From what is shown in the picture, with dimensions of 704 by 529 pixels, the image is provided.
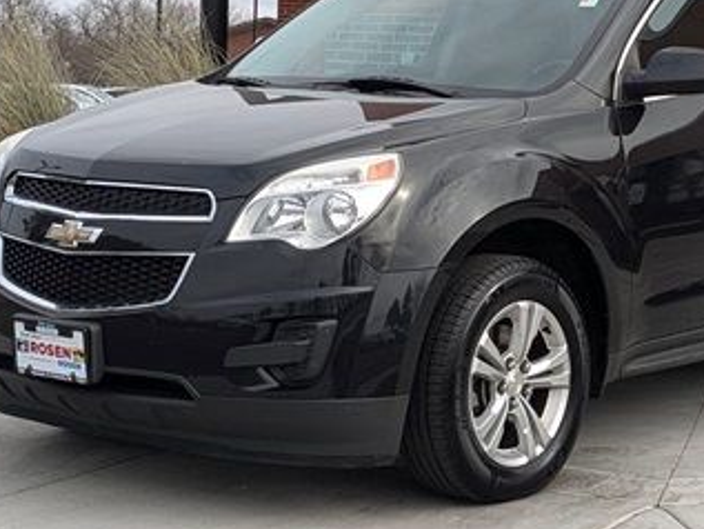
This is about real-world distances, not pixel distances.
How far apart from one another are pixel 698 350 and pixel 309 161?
1.82m

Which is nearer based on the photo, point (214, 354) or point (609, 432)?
point (214, 354)

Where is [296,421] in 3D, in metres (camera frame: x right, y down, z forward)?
(-0.16, 0.47, 5.08)

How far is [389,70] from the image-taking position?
6163 millimetres

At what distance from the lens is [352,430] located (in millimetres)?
5087

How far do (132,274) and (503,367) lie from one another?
121cm

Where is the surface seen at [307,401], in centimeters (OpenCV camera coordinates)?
(-13, 41, 505)

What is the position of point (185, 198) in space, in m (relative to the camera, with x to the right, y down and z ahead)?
(-0.51, -0.20, 5.20)

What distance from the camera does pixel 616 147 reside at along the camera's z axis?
5.76m

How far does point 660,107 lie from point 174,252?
6.27 ft

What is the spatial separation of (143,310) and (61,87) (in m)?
7.99

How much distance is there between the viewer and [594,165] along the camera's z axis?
566 cm

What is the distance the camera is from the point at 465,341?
17.1ft

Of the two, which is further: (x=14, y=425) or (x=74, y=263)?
(x=14, y=425)

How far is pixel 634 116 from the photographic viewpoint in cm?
586

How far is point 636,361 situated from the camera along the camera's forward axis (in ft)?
19.4

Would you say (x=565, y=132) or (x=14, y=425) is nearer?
(x=565, y=132)

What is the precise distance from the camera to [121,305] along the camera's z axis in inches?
206

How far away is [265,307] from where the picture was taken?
16.5 ft

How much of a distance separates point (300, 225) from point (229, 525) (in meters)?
0.98

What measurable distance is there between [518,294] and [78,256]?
4.56 feet
